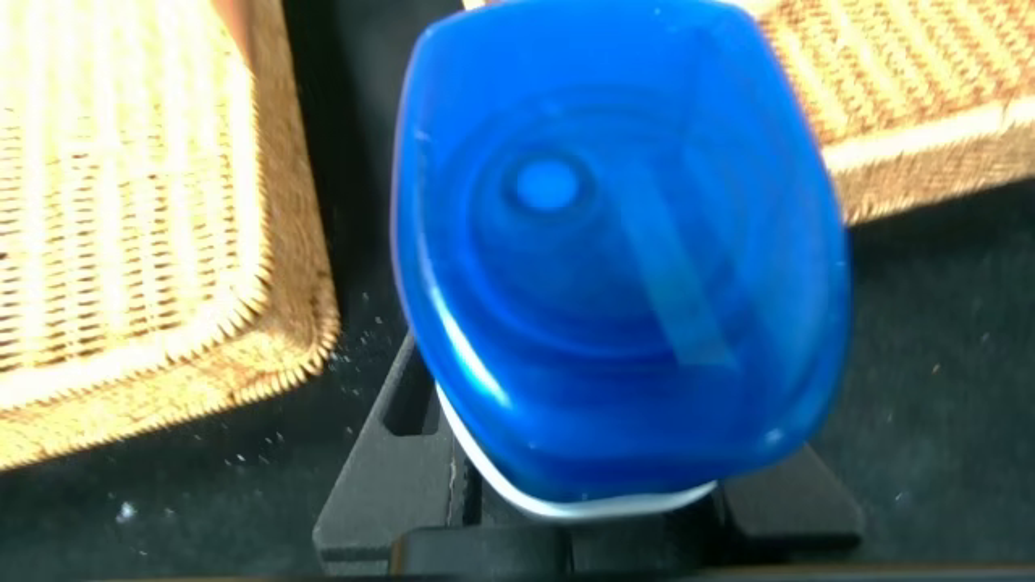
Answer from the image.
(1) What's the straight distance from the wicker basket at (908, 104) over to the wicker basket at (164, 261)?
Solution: 33.0 cm
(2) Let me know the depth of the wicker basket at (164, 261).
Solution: 21.4 cm
